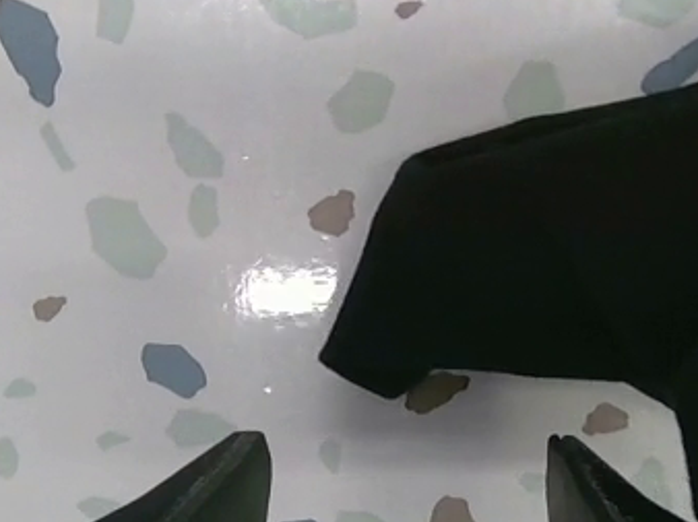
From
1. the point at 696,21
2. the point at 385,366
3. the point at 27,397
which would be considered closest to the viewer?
the point at 696,21

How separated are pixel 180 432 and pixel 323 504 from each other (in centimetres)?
3.7

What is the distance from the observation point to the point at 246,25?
16.5 cm

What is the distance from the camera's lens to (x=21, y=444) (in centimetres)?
20.1

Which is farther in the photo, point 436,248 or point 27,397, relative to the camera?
point 27,397

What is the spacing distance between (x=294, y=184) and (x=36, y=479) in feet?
0.329

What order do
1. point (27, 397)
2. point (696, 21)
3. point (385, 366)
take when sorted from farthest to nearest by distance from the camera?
point (27, 397) > point (385, 366) > point (696, 21)

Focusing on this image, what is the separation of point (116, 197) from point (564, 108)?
0.096m

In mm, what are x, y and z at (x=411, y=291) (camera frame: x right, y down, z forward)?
(12, 6, 154)

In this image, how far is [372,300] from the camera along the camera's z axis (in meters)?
0.162

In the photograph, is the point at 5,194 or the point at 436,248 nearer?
the point at 436,248

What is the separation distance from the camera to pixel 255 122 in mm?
170

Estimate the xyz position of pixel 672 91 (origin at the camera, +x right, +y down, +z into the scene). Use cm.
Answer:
(6.2, -3.3, 15.1)

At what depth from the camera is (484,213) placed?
0.142m

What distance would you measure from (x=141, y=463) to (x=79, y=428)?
0.66 inches

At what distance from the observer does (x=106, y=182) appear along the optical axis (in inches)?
7.07

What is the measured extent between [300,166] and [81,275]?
57 millimetres

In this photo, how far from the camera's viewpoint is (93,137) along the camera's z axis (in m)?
0.178

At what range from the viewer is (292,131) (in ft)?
0.554

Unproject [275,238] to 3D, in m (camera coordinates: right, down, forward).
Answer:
(-0.015, -0.005, 0.175)

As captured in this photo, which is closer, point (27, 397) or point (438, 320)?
point (438, 320)

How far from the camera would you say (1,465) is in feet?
0.669

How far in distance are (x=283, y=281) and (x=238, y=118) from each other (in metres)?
0.035
